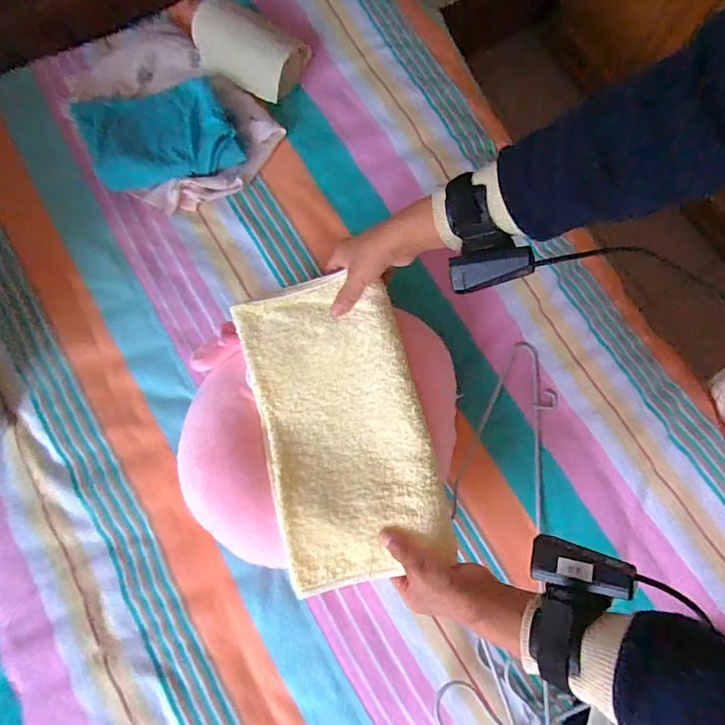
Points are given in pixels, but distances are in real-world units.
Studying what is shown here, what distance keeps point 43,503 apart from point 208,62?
61.7cm

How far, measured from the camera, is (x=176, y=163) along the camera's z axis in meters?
0.605

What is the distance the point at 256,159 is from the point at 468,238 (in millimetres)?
364

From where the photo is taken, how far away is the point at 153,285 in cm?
60.1

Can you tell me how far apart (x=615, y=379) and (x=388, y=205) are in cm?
37.2

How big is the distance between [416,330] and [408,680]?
1.276 ft

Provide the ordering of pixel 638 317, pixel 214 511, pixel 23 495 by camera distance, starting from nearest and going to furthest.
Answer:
pixel 214 511, pixel 23 495, pixel 638 317

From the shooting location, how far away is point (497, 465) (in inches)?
21.89

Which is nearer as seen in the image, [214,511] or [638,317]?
[214,511]

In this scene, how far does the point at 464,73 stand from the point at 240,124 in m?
0.346

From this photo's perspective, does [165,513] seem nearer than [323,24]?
Yes

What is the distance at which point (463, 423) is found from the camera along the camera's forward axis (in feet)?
1.834

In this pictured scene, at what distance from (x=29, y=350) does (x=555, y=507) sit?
664 millimetres

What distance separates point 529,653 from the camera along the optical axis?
13.23 inches

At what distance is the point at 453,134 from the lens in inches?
25.57

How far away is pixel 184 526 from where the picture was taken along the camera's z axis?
0.547 meters

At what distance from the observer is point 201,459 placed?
1.630 ft

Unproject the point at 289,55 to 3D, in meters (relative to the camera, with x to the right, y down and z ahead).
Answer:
(-0.099, -0.420, 0.636)

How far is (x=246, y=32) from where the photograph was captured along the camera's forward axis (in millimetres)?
624

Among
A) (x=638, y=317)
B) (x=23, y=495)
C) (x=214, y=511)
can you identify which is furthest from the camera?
(x=638, y=317)

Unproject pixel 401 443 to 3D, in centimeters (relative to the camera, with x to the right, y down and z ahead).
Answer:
(4.1, 8.4, 48.1)

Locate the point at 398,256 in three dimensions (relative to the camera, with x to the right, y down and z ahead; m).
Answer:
(0.035, -0.102, 0.446)

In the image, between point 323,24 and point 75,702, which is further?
point 323,24
